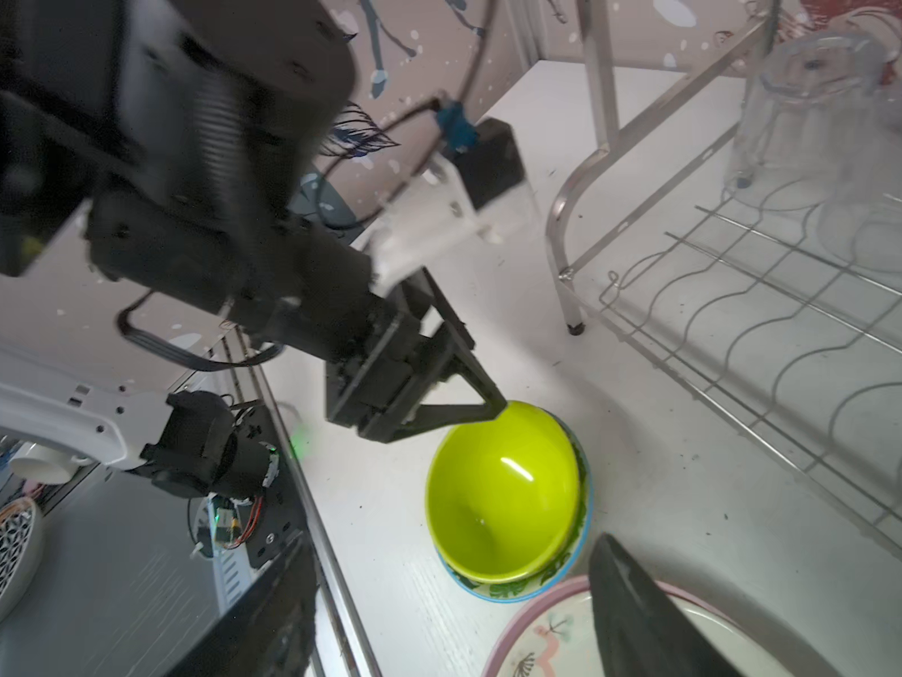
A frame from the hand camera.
- What lateral offset separates the dish rack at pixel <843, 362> from the gripper's fingertips? A rough figure will do.
- 12 in to the right.
- Please state the horizontal and vertical adjustment that aligns the gripper's axis with the cream doodled plate at pixel <544, 648>. A rough figure will do.
- 2 in to the right; 8 in down.
- What three-part shift, in the hand's frame, reaches the leaf-print bowl at pixel <522, 589>? A rough figure will do.
- 2 in to the right; 5 in down; 3 in forward.
- Report the distance the dish rack lies ahead of the fingertips along the gripper's heading. A rough figure will do.
- 7 in.
- Current distance from fingertips to the lime bowl at pixel <503, 483>? A rough figure will do.
- 8 in.
- Along the direction of approach, how far does the cream doodled plate at pixel <544, 648> lie ahead of the tips? A rough figure will do.
- 3 in.
